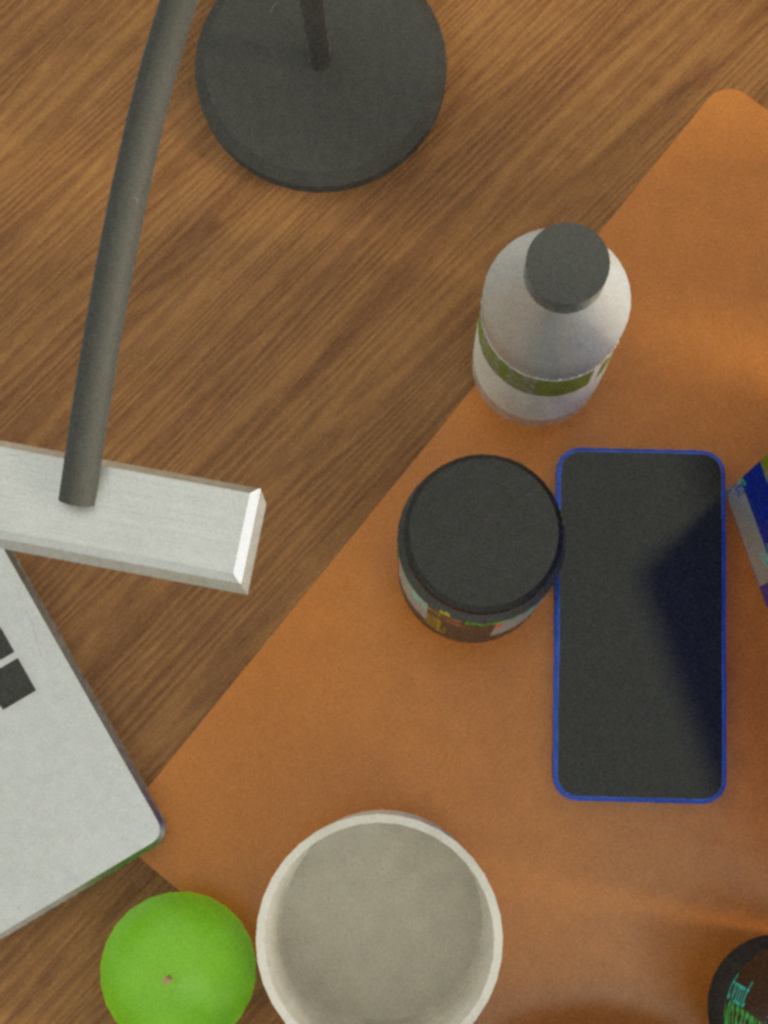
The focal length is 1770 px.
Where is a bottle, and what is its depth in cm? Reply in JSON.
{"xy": [548, 324], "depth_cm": 64.7}
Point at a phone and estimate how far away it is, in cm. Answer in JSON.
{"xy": [640, 627], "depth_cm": 75.1}
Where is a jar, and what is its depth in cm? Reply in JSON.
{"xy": [479, 547], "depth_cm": 64.5}
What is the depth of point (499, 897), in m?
0.74
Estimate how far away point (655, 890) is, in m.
0.74
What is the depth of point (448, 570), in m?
0.64
